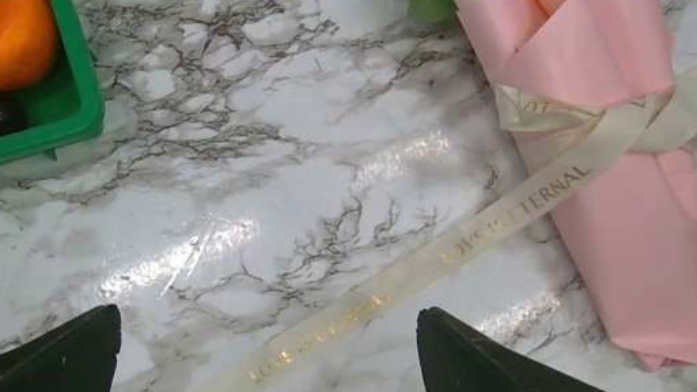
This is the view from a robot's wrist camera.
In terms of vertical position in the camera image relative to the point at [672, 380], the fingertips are further up.
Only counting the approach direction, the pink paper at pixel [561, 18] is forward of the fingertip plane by 217 mm.
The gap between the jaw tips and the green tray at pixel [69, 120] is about 227 mm.
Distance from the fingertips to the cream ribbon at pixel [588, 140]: 259 mm.
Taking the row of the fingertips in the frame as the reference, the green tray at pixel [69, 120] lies above it.
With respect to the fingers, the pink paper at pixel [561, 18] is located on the right.
